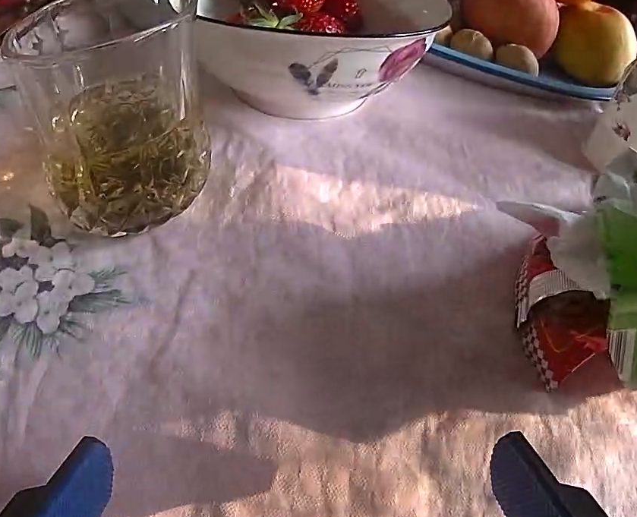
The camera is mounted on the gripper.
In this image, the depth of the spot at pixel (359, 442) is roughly 0.134 metres.
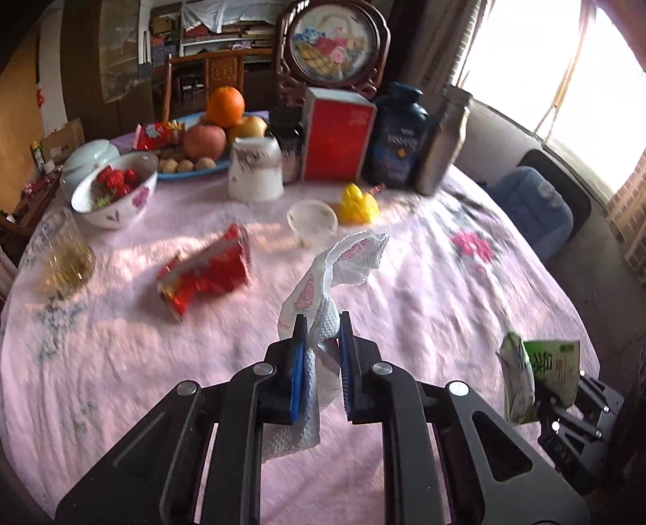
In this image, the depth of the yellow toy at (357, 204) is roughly 0.319 metres.
